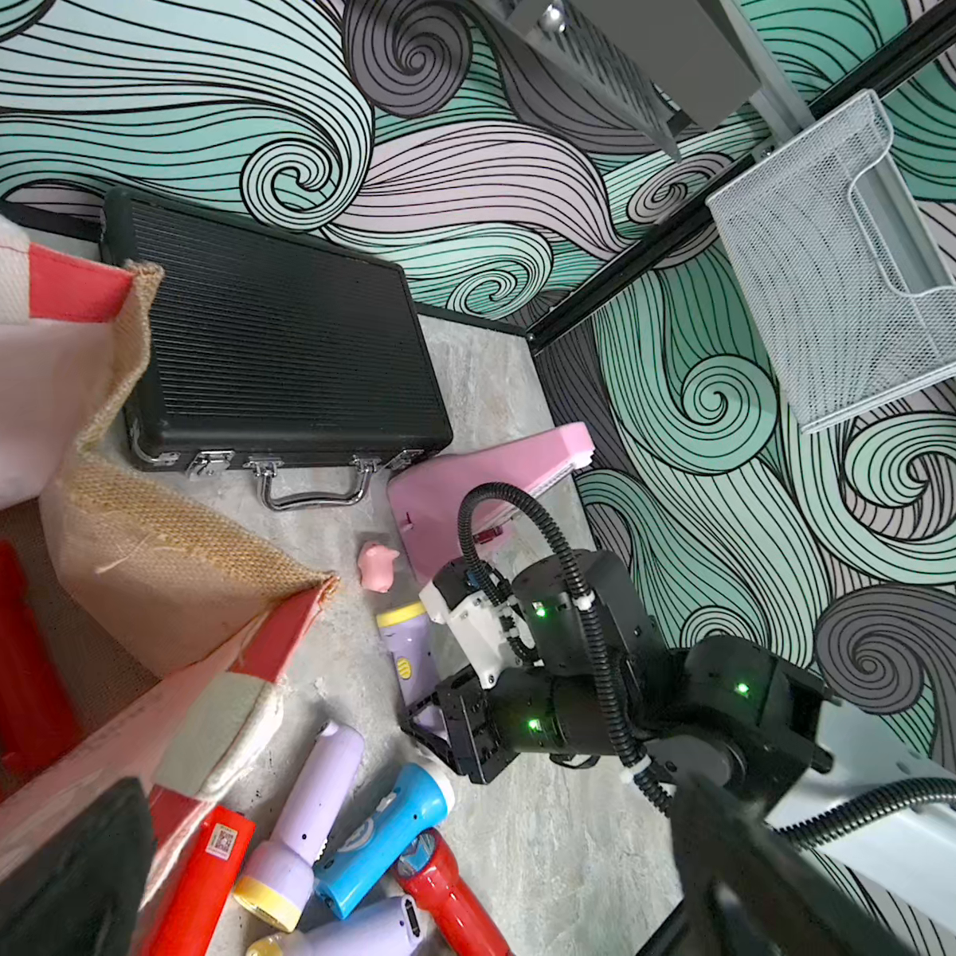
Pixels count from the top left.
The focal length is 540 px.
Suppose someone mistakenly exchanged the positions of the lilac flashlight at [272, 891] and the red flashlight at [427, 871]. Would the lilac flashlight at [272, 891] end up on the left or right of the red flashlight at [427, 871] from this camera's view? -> right
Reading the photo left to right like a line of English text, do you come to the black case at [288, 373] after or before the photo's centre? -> before
